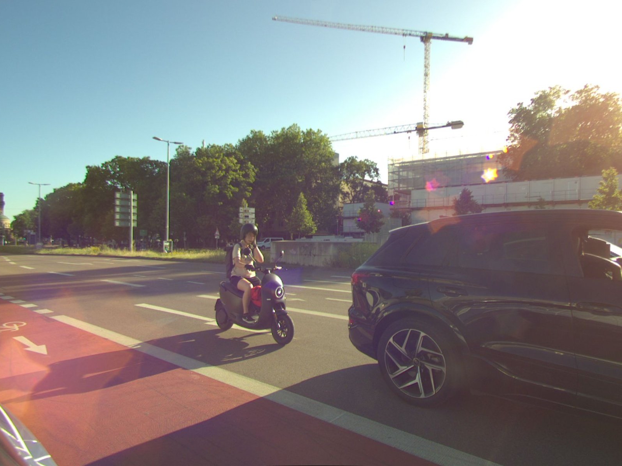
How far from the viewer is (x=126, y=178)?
74.9 m

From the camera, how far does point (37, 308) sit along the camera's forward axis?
8562 mm

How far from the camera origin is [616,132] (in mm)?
44666

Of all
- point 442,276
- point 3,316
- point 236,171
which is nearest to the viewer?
point 442,276

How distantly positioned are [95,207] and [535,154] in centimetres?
7938

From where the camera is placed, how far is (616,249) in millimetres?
3298

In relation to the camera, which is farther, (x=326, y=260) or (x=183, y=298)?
(x=326, y=260)

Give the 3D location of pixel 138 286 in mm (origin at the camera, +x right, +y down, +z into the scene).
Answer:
(-5409, 1633, 12277)

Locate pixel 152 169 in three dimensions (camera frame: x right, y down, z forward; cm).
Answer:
(-3131, -1215, 7712)

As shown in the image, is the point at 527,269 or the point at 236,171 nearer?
the point at 527,269

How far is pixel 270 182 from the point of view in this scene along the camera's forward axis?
76.6m

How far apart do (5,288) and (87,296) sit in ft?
14.3

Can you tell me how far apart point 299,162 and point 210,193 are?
24.4m

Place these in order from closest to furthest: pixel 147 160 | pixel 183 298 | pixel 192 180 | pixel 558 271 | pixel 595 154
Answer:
pixel 558 271
pixel 183 298
pixel 595 154
pixel 192 180
pixel 147 160

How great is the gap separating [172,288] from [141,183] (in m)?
70.5

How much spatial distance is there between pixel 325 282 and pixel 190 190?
6094 centimetres

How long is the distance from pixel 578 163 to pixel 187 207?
55570mm

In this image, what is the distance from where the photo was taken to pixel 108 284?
42.0ft

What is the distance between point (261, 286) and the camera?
5873 mm

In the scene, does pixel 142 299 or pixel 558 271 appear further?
pixel 142 299

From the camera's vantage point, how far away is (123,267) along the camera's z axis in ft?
68.7

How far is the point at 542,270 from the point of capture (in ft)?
9.07

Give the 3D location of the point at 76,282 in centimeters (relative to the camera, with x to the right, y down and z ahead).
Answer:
(-815, 169, 1361)
